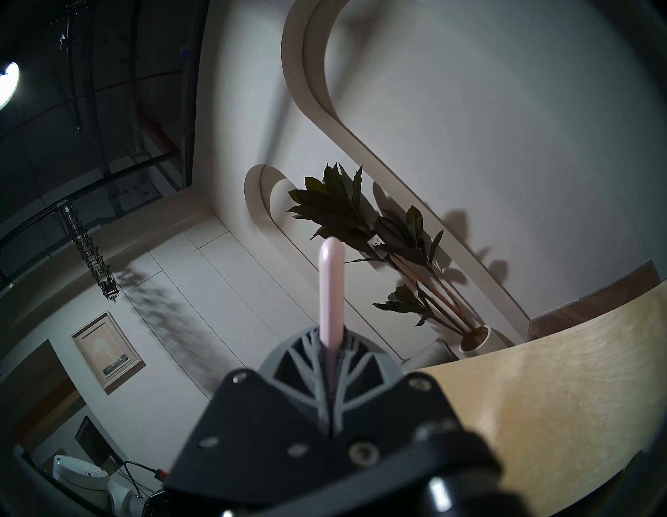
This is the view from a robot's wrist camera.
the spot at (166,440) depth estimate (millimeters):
1684
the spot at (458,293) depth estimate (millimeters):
1423
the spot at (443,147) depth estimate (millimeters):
1258
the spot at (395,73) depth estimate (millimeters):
1198
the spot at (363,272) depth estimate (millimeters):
2107
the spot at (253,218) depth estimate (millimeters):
2418
